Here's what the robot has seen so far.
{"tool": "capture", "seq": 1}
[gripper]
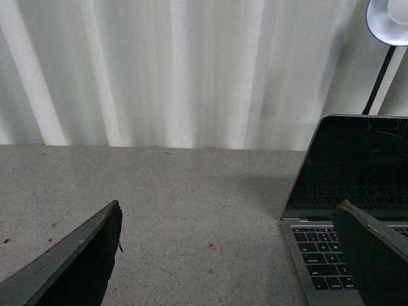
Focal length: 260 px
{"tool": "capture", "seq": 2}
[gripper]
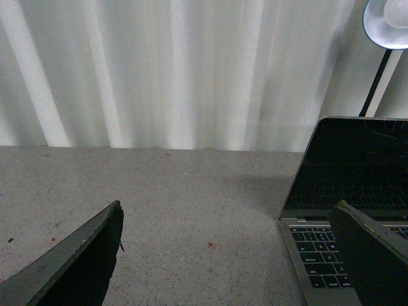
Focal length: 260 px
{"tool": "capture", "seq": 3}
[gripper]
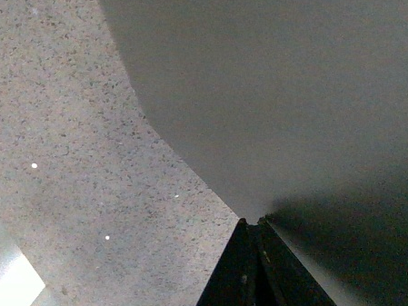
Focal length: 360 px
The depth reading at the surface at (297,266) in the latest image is 7.7 cm.
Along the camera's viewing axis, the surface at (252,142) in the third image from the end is 63.0 cm out.
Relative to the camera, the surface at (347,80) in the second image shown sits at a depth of 55.8 cm.
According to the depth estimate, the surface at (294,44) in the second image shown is 51.0 cm from the camera.
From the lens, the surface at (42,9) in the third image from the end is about 46.8 cm away.
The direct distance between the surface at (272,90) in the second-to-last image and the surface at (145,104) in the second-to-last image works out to 28.6 cm.
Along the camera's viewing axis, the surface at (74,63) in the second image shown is 52.5 cm out.
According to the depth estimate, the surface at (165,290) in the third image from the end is 32.6 cm from the camera.
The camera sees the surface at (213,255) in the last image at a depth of 31.4 cm.
